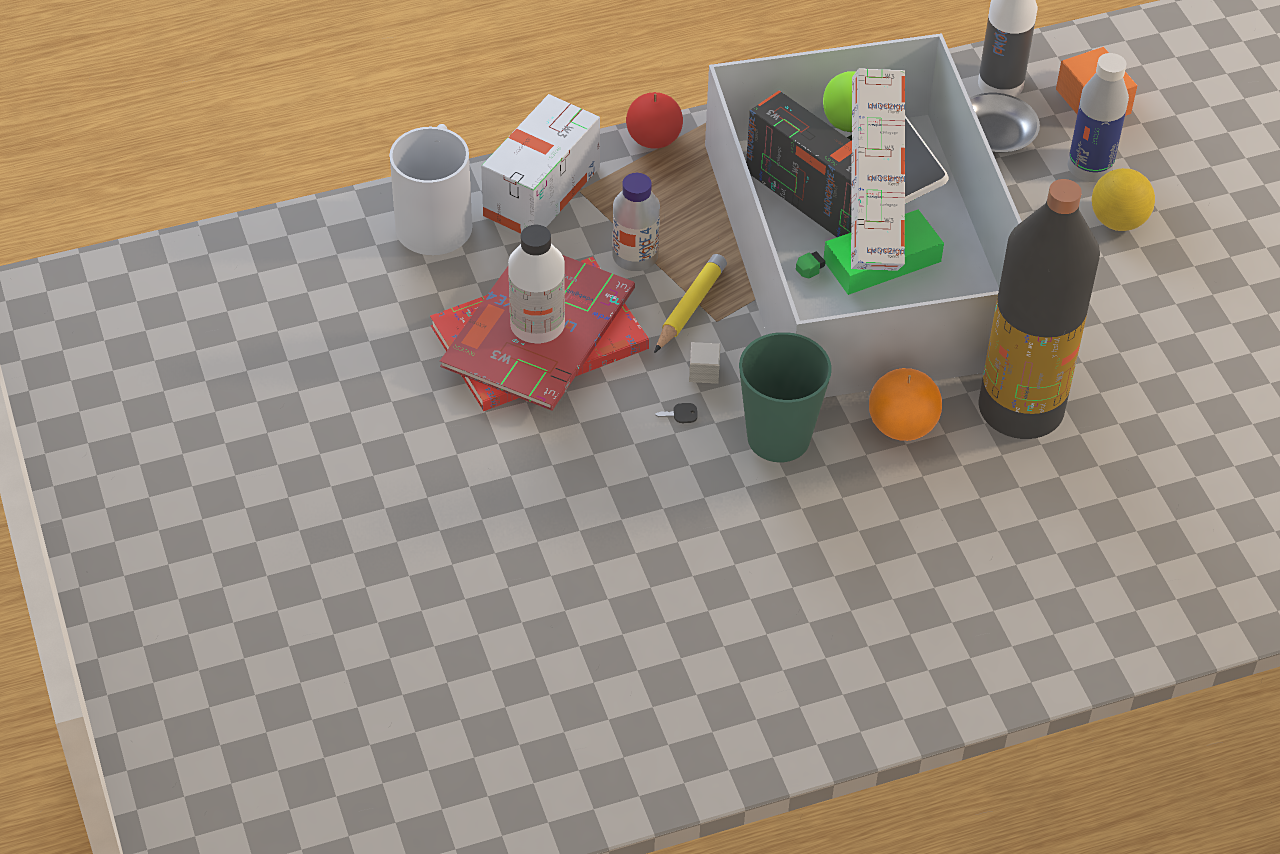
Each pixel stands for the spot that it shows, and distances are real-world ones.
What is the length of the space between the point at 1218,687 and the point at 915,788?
453 mm

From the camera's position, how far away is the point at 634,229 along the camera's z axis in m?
2.71

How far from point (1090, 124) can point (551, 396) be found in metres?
0.67

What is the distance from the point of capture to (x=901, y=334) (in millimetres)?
2597

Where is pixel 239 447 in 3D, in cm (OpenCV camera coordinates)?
(-40.0, 2.0, 259.5)

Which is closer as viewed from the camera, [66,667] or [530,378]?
[66,667]

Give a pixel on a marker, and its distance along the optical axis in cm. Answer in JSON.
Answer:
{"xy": [691, 299], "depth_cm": 270.7}

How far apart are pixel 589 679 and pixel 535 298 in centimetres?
41.0

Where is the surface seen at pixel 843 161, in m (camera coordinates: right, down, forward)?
(0.214, -0.279, 2.729)

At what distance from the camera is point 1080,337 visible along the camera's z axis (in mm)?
2534

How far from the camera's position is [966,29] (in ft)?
14.27

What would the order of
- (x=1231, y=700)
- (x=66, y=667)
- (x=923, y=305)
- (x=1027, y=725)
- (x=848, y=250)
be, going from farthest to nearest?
(x=1231, y=700) > (x=848, y=250) > (x=923, y=305) > (x=1027, y=725) > (x=66, y=667)

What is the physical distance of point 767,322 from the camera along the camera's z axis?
2690mm

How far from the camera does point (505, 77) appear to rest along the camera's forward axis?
4255 mm

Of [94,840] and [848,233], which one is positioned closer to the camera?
[94,840]

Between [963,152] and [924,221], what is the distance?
96mm

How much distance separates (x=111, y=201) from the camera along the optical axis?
4061mm

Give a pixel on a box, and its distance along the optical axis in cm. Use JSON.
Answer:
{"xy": [802, 161], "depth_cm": 275.6}

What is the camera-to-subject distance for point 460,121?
13.741 ft
